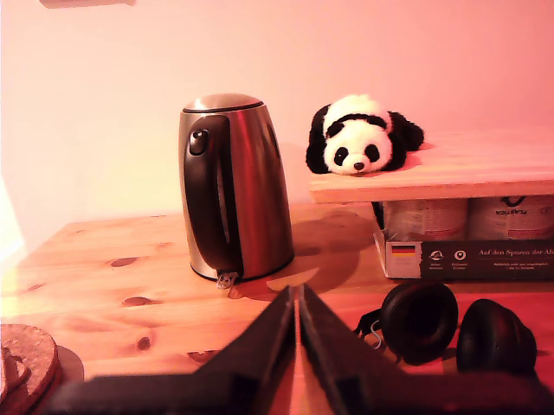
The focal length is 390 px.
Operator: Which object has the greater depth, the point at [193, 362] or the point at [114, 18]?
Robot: point at [114, 18]
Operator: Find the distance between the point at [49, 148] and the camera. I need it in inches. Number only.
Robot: 30.3
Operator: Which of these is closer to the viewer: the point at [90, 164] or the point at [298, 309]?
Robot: point at [298, 309]
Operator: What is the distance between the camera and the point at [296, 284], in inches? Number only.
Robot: 20.3
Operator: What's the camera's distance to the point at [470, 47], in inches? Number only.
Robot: 28.6
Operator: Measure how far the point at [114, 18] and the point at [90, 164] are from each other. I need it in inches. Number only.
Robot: 10.9
